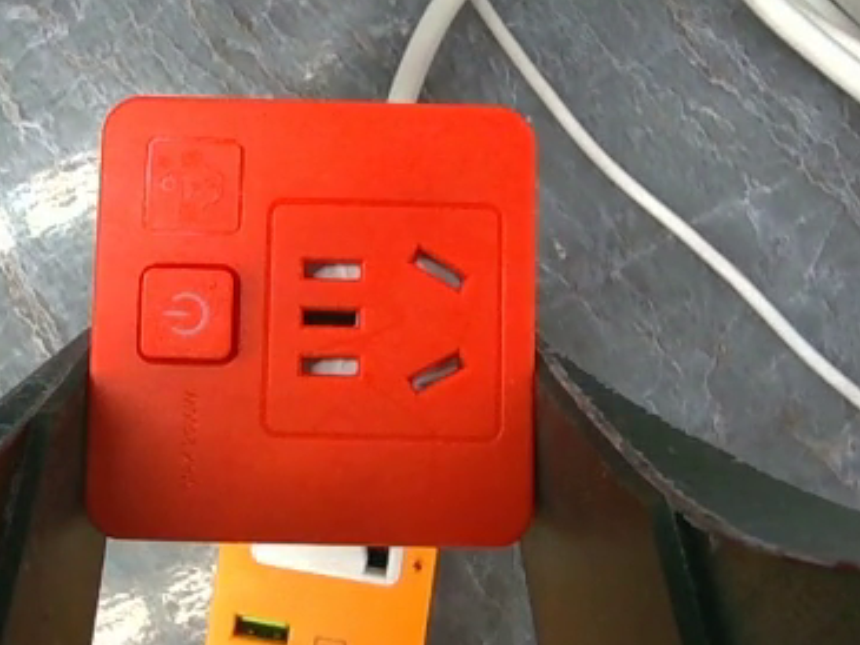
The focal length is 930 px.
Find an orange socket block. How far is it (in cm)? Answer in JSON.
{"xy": [314, 326], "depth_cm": 12.2}
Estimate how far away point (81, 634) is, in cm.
12.1
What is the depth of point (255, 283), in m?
0.121
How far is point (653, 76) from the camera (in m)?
0.237
